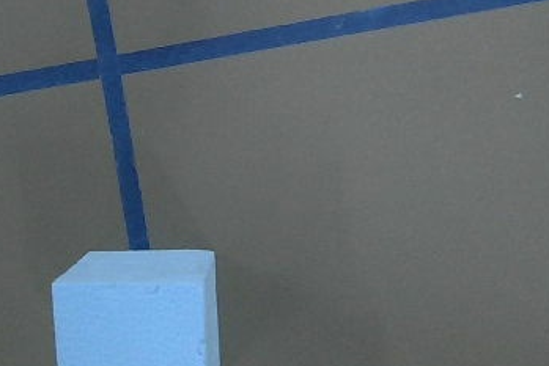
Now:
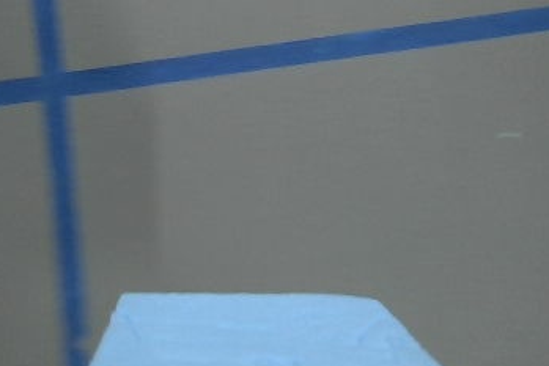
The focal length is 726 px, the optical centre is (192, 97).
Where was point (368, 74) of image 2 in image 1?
[381, 46]
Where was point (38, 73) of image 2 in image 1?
[94, 56]
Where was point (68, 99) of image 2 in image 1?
[122, 77]
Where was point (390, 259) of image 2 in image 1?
[404, 209]
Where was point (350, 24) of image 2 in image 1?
[363, 2]
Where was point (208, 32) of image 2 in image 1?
[237, 15]
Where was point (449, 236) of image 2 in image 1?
[458, 188]
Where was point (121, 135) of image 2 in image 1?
[166, 106]
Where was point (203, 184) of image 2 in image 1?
[237, 146]
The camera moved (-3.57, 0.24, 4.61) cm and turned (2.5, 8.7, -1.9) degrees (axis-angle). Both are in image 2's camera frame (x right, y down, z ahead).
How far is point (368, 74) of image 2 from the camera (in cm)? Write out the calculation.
Match in image 1: (381, 46)
Lens distortion: small
With the camera's turn undone = (381, 46) rotated by (-2.5, -8.7, 1.9) degrees = (268, 83)
Shift in x = 268 - 368 = -100 px
Pixels from centre = 268 - 192 = 76 px
Depth = (focal length × move right - pixels from centre × move ahead) / shift = (726 × (-3.57) - 76 × 4.61) / (-100) = (-2591.82 - 350.36) / (-100) = -2942.18 / (-100) = 29.4 cm
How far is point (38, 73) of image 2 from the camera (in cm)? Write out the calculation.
Match in image 1: (94, 56)
Lens distortion: small
With the camera's turn undone = (94, 56) rotated by (-2.5, -8.7, 1.9) degrees = (-20, 82)
Shift in x = -20 - 38 = -58 px
Pixels from centre = -20 - 192 = -212 px
Depth = (focal length × move right - pixels from centre × move ahead) / shift = (726 × (-3.57) - (-212) × 4.61) / (-58) = (-2591.82 - (-977.32)) / (-58) = -1614.5 / (-58) = 27.8 cm
